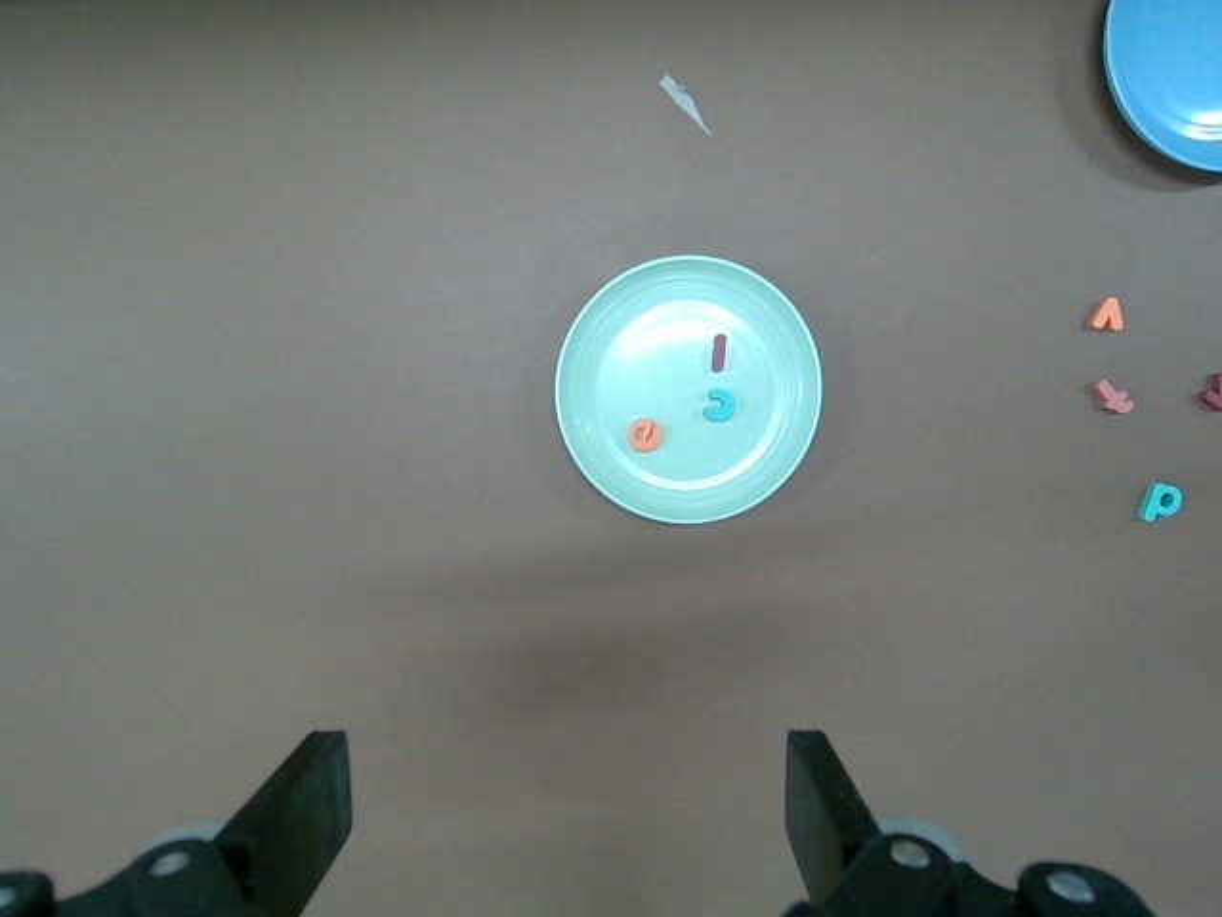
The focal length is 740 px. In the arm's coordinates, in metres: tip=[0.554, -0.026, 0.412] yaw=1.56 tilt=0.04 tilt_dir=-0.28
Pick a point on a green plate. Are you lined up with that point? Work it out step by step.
Green plate: pixel (608, 461)
Going straight down, the gripper lands at: (609, 480)
Offset right in the image: about -0.001 m
Offset up in the image: about 0.014 m
Image right, in the arm's axes = (cos(yaw), sin(yaw)) = (cos(1.56), sin(1.56)) = (0.011, 1.000)
Image up, in the arm's axes = (-sin(yaw), cos(yaw)) = (-1.000, 0.011)
Move = offset right * image right + offset up * image up = -0.001 * (0.011, 1.000) + 0.014 * (-1.000, 0.011) = (-0.014, -0.001) m
Goal = tip + move = (0.554, -0.026) + (-0.014, -0.001) = (0.540, -0.027) m
Distance to move = sqrt((-0.014)^2 + (-0.001)^2) = 0.014 m
Lined up (within 0.02 m)? 0.014 < 0.02, so yes
